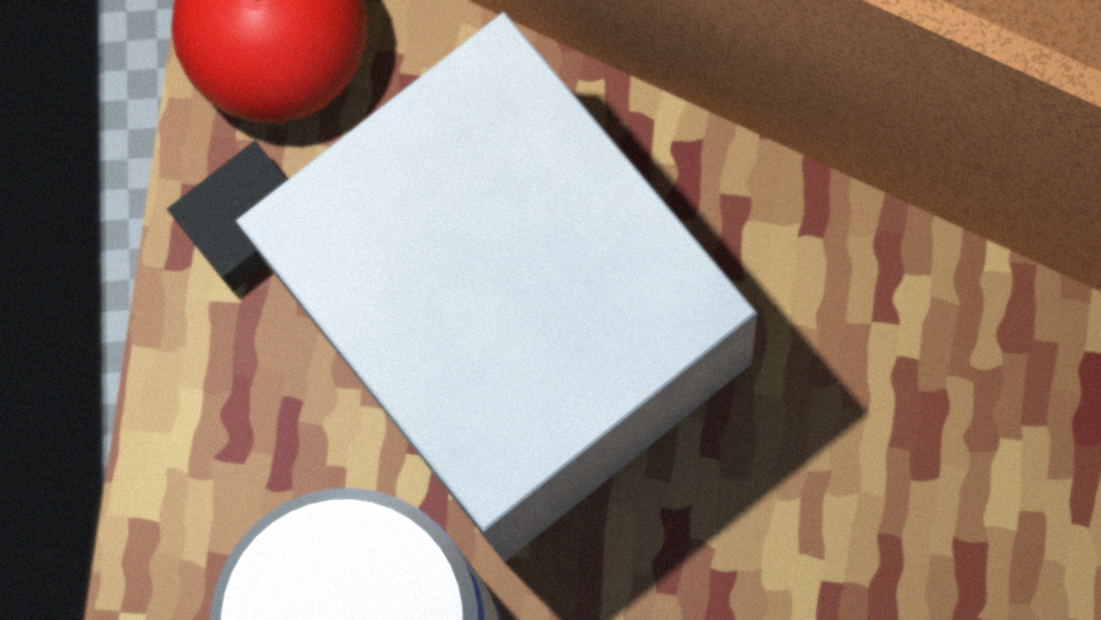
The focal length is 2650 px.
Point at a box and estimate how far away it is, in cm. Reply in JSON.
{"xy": [505, 285], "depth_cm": 76.6}
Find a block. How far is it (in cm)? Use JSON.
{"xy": [221, 210], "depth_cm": 83.9}
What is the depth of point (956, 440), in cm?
83.2
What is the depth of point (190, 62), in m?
0.83
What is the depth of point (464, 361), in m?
0.76
